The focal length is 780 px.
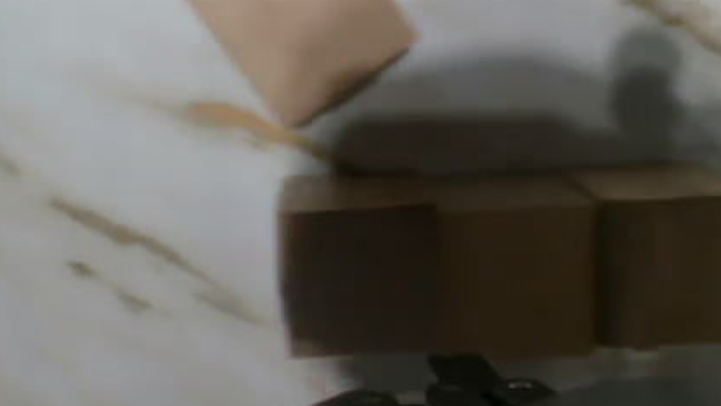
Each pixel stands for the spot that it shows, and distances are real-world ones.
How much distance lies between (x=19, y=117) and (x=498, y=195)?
0.666 feet

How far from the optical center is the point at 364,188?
1.044 ft

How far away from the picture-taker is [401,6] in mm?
326

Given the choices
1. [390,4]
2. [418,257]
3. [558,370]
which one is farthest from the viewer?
[558,370]

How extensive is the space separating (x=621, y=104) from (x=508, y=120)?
0.05 metres

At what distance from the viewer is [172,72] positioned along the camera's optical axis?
1.075ft

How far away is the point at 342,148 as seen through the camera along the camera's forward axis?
0.34 m

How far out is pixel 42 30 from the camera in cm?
32.1

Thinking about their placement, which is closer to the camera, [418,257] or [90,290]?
[418,257]

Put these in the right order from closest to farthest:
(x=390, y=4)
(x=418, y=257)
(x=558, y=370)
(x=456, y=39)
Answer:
(x=390, y=4) → (x=418, y=257) → (x=456, y=39) → (x=558, y=370)

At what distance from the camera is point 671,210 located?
0.950ft

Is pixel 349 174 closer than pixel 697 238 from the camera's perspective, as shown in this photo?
No

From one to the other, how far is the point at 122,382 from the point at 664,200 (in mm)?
247

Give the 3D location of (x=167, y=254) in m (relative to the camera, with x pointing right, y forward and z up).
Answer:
(-0.087, 0.347, -0.023)

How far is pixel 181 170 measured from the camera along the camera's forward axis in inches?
13.32

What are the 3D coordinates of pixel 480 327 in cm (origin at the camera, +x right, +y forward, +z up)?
(4.5, 29.8, -4.7)

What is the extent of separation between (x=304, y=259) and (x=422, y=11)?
117mm

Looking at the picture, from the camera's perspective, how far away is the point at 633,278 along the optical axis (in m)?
0.30

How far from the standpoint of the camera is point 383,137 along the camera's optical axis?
1.112 ft

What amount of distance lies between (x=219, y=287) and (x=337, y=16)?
144mm

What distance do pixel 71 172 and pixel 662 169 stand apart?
25.2 cm

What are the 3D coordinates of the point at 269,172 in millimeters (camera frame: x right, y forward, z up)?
(-40, 340, 13)

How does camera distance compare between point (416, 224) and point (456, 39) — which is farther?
point (456, 39)
